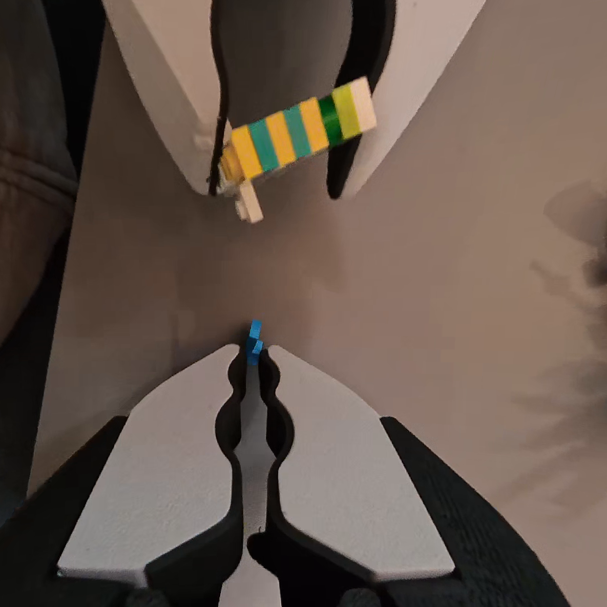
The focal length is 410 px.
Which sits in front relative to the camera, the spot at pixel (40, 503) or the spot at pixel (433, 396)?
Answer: the spot at pixel (40, 503)
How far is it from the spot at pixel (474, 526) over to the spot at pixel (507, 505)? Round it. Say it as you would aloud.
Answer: five inches
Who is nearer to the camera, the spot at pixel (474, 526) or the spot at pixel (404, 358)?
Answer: the spot at pixel (474, 526)
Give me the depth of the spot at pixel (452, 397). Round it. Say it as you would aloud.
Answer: six inches
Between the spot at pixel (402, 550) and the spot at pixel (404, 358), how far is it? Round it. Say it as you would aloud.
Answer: four inches
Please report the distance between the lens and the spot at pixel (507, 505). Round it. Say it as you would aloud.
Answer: seven inches
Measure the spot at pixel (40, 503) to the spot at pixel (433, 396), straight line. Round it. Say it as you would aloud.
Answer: five inches
